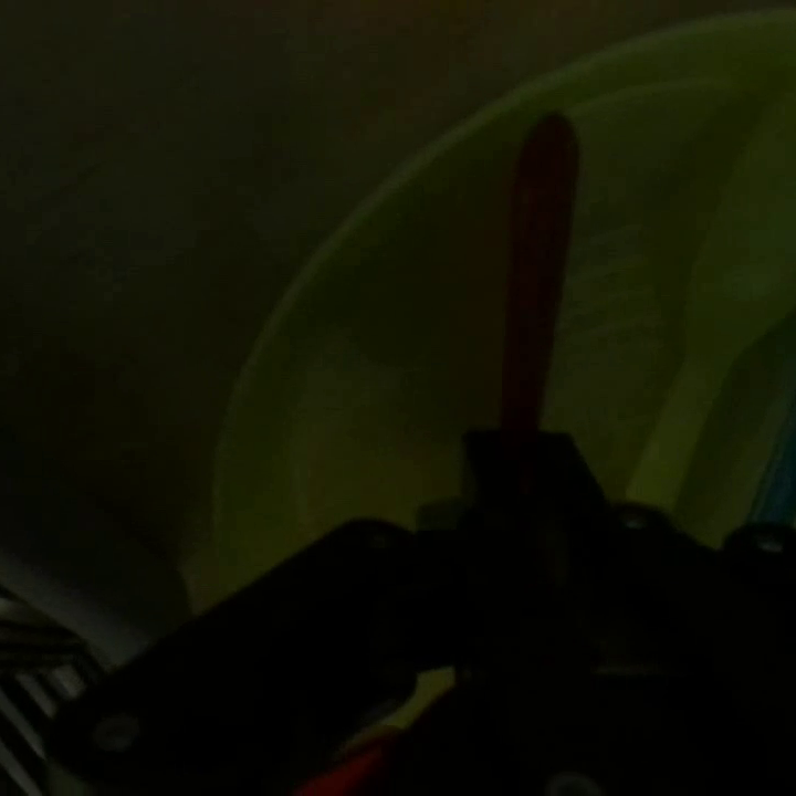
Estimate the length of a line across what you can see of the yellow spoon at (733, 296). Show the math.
Real size ≈ 2.1 cm
Edge pixels: (690, 280), (786, 317)
Size in pixels = √((786 - 690)² + (317 - 280)²) = 103 px
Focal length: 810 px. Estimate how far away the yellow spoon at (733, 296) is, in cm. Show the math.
Distance = focal length × real size / size in pixels = 810 × 2.1 / 103 = 16.5 cm
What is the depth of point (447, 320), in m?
0.160
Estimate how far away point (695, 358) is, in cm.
17.0
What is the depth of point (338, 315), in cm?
15.6
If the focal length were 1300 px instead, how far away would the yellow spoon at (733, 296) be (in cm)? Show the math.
Distance = focal length × real size / size in pixels = 1300 × 2.1 / 103 = 26.5 cm
